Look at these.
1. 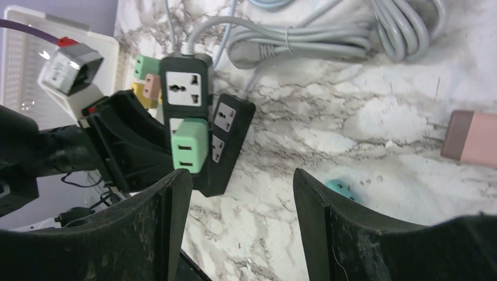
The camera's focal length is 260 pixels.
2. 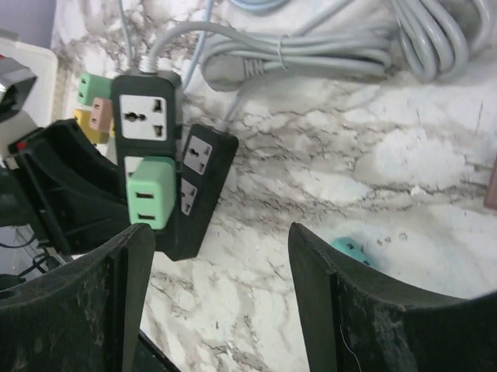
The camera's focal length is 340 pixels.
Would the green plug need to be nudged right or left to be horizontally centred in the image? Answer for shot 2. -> right
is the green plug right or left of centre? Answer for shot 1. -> left
